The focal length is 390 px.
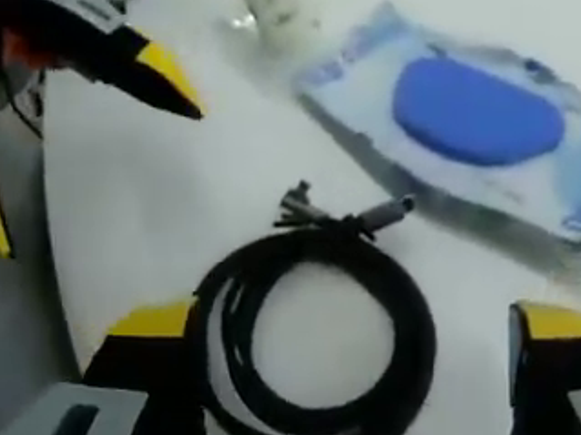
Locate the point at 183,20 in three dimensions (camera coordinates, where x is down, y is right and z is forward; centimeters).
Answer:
(-21.9, -13.3, 39.5)

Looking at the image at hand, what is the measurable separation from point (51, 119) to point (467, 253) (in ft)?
1.34

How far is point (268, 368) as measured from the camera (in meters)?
0.16

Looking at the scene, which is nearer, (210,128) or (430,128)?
(430,128)

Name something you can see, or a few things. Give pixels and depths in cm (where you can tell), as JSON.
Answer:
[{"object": "wipes pack", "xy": [474, 119], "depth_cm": 18.6}, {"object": "coiled black cable", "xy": [310, 337]}]

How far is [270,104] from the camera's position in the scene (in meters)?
0.26

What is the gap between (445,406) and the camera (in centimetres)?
13.0

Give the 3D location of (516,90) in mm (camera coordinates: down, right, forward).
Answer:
(-71, 132, 190)

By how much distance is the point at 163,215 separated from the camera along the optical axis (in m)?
0.23

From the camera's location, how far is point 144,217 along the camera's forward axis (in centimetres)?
23.3

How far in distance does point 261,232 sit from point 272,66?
15.1 centimetres

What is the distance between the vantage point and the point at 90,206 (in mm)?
254

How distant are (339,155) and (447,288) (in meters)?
0.10

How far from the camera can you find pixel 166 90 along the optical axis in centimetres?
19.1

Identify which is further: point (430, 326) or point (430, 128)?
point (430, 128)

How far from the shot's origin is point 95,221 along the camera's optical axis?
0.24 metres

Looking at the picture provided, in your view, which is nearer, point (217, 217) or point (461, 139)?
point (461, 139)

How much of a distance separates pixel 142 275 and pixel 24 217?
0.15m
